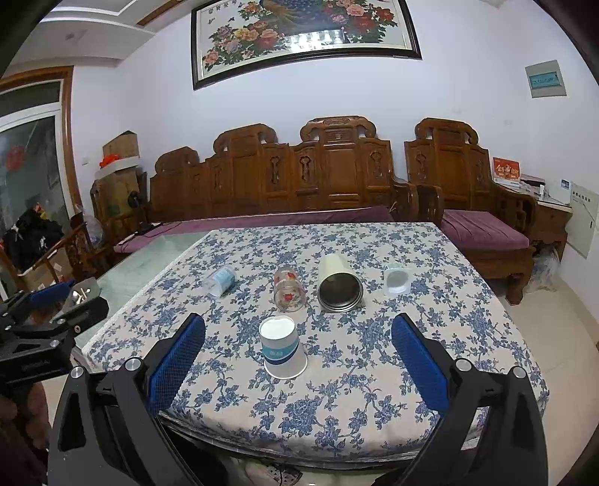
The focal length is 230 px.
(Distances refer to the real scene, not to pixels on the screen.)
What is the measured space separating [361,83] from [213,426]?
1.811 meters

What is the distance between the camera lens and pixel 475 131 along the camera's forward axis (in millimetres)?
1138

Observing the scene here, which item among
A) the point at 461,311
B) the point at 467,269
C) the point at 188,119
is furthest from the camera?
the point at 188,119

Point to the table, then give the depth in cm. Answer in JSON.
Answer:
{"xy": [368, 386], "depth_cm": 28.4}

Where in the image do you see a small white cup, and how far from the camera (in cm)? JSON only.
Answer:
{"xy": [396, 279], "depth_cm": 46.0}

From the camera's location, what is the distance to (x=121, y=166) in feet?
5.008

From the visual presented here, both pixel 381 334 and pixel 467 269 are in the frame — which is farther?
pixel 467 269

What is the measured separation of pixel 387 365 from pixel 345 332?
0.104 m

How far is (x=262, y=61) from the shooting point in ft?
4.153

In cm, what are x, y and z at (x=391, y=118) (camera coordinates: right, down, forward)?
(64.1, -91.6, 129.2)

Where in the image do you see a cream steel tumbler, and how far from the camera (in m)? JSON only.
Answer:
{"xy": [338, 283], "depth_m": 0.453}

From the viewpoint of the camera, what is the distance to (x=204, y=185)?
5.625ft

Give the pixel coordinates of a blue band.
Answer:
(283, 350)

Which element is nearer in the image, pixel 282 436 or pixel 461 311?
pixel 282 436

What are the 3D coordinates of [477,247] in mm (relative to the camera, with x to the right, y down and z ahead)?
(831, -22, 835)

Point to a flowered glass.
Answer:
[288, 289]

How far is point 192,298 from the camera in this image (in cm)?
53.8

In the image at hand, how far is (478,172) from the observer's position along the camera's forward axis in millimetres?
1198

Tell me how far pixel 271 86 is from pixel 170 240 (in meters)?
1.277

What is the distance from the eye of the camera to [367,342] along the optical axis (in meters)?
0.365

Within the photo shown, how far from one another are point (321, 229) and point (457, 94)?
4.989 feet

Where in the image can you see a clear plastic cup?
(221,280)

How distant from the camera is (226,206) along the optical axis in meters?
1.703
